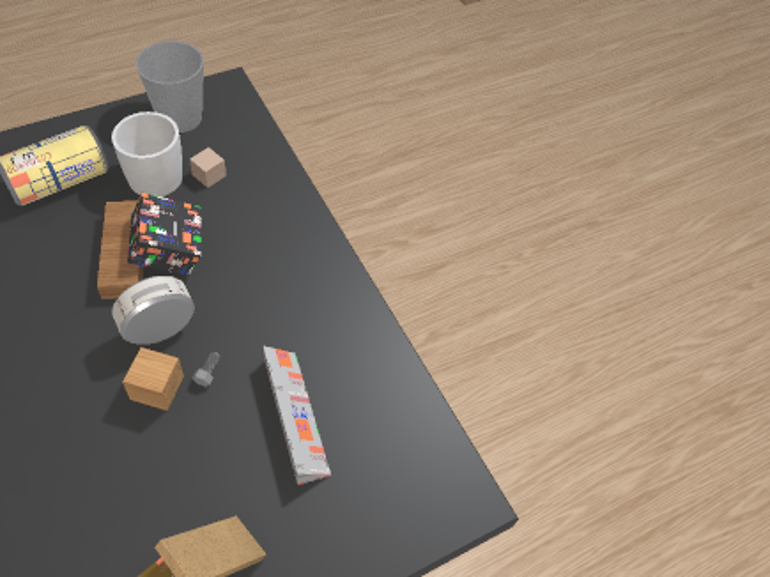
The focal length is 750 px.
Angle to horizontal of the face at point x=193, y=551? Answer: 50 deg.
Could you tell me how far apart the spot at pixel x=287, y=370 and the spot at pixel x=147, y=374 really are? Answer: 15.0 cm.
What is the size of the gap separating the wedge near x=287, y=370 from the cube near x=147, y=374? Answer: 9.1 cm.
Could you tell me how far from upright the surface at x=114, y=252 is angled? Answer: 90 deg.
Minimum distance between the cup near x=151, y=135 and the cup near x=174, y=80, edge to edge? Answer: 3.6 cm.
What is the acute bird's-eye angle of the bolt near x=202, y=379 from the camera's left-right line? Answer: 70 deg.
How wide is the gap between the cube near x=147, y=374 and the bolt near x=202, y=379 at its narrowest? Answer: 1.2 cm.
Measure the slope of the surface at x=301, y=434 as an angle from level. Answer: 44 deg.
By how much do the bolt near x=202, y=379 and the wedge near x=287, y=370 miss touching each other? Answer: 4.9 cm.
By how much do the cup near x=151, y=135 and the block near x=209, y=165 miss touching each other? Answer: 1.0 cm.
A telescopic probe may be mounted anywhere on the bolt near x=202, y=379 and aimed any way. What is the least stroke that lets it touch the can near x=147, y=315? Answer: 4.6 cm.
